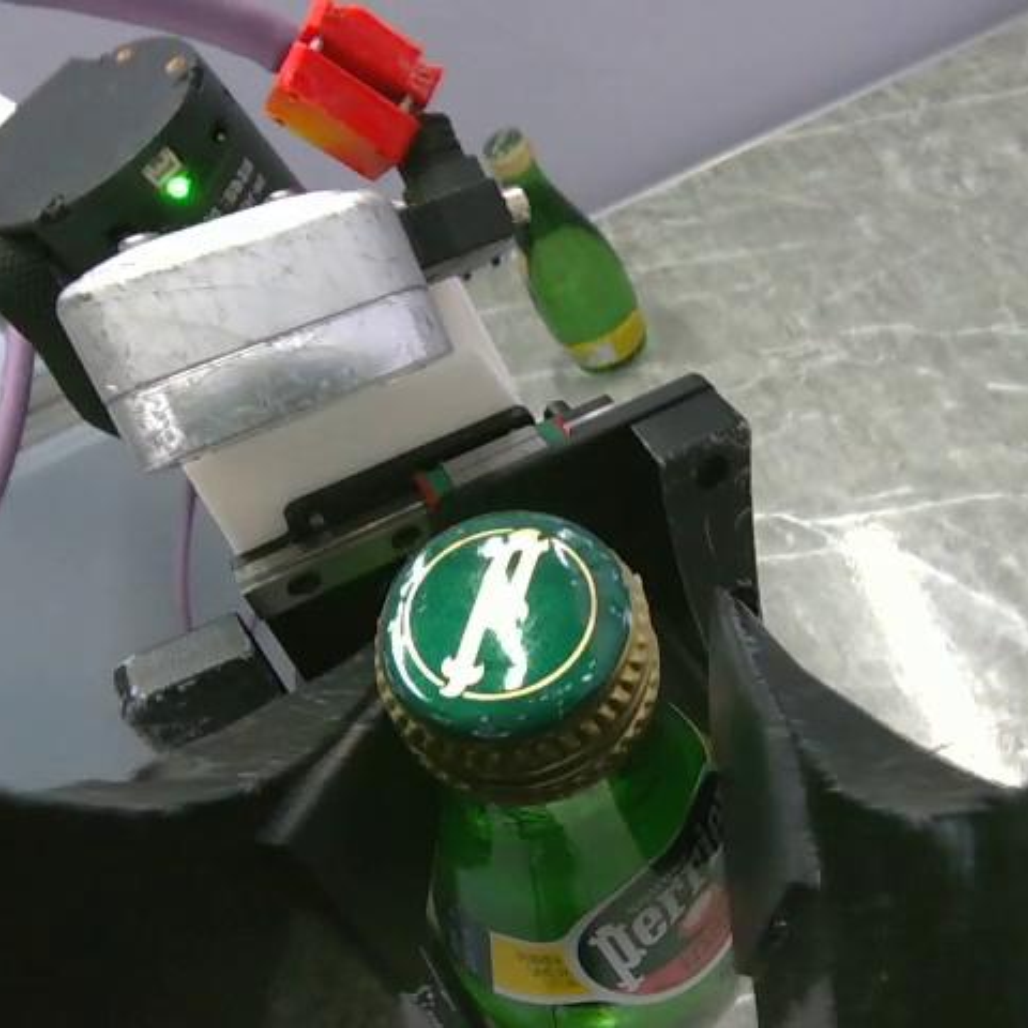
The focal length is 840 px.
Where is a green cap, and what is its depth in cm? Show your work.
Position in the image: (519, 658)
Endpoints: (517, 512), (517, 797)
Apparent size = 797 - 512 = 285 px
Real size ~ 3.3 cm
Depth = focal length * real size / apparent size = 840 * 3.3 / 285 = 9.7 cm
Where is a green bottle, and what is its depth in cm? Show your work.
Position in the image: (581, 288)
Endpoints: (521, 268), (598, 229)
Apparent size = sqrt((598 - 521)**2 + (268 - 229)**2) = 86 px
Real size ~ 5.6 cm
Depth = focal length * real size / apparent size = 840 * 5.6 / 86 = 54.7 cm
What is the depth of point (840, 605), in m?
0.481
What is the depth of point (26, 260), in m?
0.160
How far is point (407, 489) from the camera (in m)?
0.161
